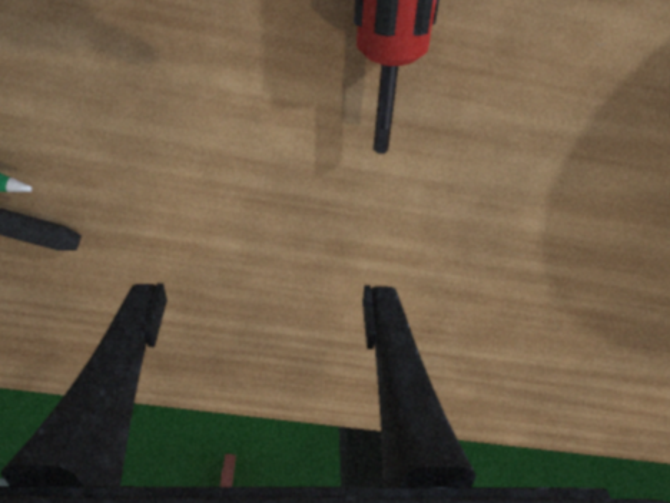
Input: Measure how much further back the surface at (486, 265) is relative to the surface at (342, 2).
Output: The extra depth of the surface at (486, 265) over the surface at (342, 2) is 7.5 centimeters.
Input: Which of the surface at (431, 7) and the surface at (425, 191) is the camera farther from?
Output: Ranking the surface at (431, 7) and the surface at (425, 191) by depth, the farther comes out as the surface at (425, 191).
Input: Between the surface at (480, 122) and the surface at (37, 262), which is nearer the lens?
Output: The nearer to the camera, of the surface at (37, 262) and the surface at (480, 122), is the surface at (480, 122).
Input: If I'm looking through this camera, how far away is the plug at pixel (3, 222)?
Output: In this image, the depth of the plug at pixel (3, 222) is roughly 20.8 centimeters.
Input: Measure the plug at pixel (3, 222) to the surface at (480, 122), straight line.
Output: The distance separating the plug at pixel (3, 222) and the surface at (480, 122) is roughly 18.6 centimeters.
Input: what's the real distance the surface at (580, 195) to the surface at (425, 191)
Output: Taking depth into account, the surface at (580, 195) and the surface at (425, 191) are 6.1 centimeters apart.
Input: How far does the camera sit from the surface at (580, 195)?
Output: The surface at (580, 195) sits 21.8 centimeters from the camera.
